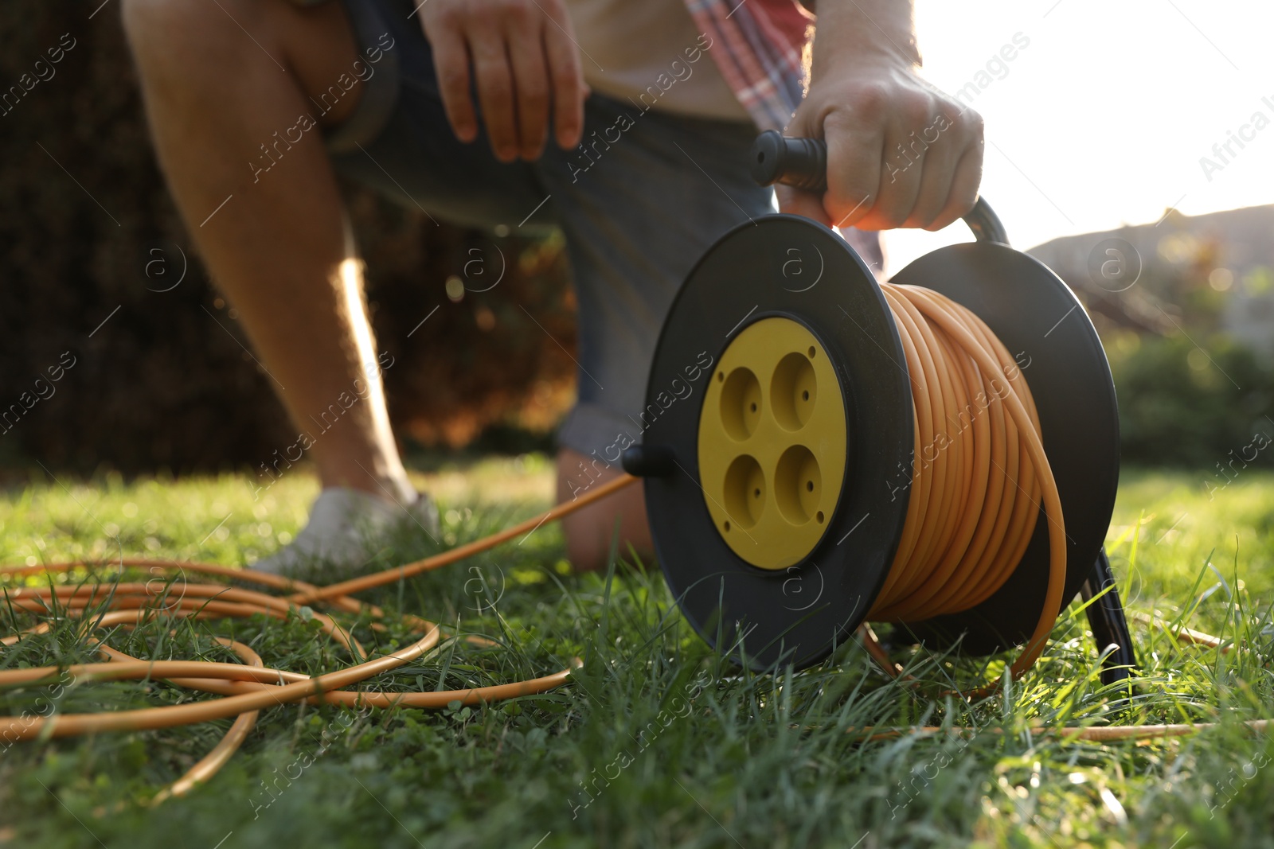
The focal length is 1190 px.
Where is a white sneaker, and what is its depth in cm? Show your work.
Pixel: (347, 531)
Opposite edges: (252, 566), (432, 500)
Apparent size = √((432 − 252)² + (566 − 500)²) = 192 px
Real size ≈ 16.7 cm
Depth = focal length × real size ÷ apparent size = 1190 × 16.7 ÷ 192 = 103.5 cm
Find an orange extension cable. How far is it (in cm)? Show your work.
Pixel: (967, 470)
Opposite edges: (948, 298), (1017, 676)
Apparent size = √((1017 − 948)² + (676 − 298)²) = 384 px
Real size ≈ 21.5 cm
Depth = focal length × real size ÷ apparent size = 1190 × 21.5 ÷ 384 = 66.6 cm
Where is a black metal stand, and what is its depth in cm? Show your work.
Pixel: (1108, 621)
Opposite edges: (1097, 555), (1121, 680)
Apparent size = √((1121 − 1097)² + (680 − 555)²) = 127 px
Real size ≈ 7.5 cm
Depth = focal length × real size ÷ apparent size = 1190 × 7.5 ÷ 127 = 70.3 cm
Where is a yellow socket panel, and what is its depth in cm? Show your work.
Pixel: (772, 445)
Opposite edges: (770, 566), (777, 320)
Apparent size = √((777 − 770)² + (566 − 320)²) = 246 px
Real size ≈ 14.8 cm
Depth = focal length × real size ÷ apparent size = 1190 × 14.8 ÷ 246 = 71.6 cm
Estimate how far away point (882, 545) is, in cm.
62.0
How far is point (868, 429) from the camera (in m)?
0.64
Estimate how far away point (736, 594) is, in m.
0.72
